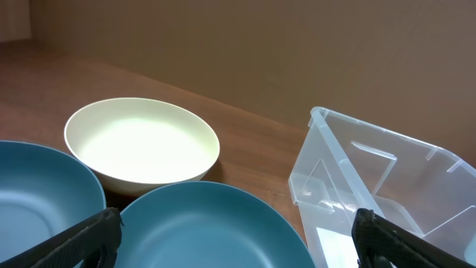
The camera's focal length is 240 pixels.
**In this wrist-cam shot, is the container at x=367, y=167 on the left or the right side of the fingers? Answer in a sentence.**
To line up with the container at x=367, y=167, the gripper must shift right.

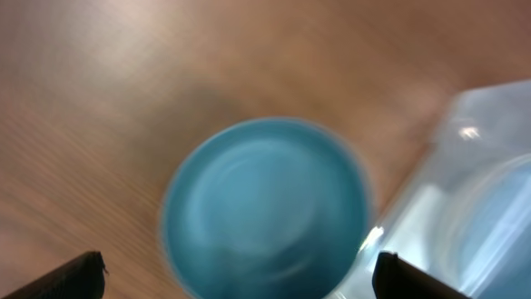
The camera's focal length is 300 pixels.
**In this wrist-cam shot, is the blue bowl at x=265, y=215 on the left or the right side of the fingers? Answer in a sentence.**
To line up with the blue bowl at x=265, y=215, the gripper must shift right.

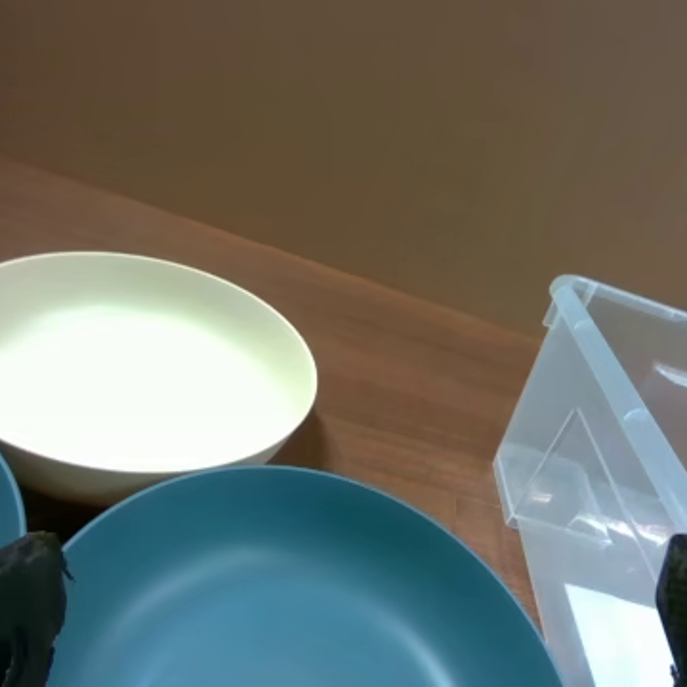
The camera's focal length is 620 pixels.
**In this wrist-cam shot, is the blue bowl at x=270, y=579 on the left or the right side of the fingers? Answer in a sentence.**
To line up with the blue bowl at x=270, y=579, the gripper must shift left.

